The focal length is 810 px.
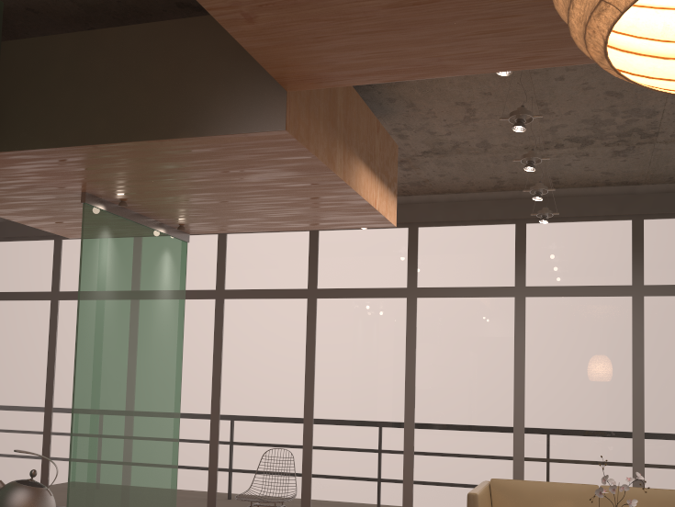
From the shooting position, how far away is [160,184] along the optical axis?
4.63m

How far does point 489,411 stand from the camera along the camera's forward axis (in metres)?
7.44

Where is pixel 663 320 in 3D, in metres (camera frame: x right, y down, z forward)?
(2.86, 0.59, 7.14)

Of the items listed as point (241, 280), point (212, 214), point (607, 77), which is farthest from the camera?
point (241, 280)

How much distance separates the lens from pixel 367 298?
7.97 metres

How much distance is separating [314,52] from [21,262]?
23.1 ft

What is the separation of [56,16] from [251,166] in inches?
51.6

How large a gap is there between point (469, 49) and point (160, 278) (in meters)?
3.20

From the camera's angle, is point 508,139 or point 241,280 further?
point 241,280

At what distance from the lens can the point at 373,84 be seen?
17.0ft

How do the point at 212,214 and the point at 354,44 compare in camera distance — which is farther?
the point at 212,214

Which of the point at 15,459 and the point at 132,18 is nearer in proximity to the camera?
the point at 132,18

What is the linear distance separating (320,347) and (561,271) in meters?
2.41

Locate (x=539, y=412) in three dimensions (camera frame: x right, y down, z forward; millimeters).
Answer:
(1837, 1449, 7311)

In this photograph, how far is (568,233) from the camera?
751 cm

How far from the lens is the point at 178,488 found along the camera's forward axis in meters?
8.22

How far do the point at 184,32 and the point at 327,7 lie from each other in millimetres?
1224

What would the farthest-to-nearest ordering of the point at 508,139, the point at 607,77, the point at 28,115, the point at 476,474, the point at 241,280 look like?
1. the point at 241,280
2. the point at 476,474
3. the point at 508,139
4. the point at 607,77
5. the point at 28,115

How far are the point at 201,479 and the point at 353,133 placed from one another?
191 inches

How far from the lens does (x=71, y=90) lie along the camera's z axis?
4.00m

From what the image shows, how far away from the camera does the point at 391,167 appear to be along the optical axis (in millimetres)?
5540

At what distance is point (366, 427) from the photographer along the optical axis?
775 centimetres

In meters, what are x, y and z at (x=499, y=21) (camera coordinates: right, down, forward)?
(0.57, -0.81, 2.93)
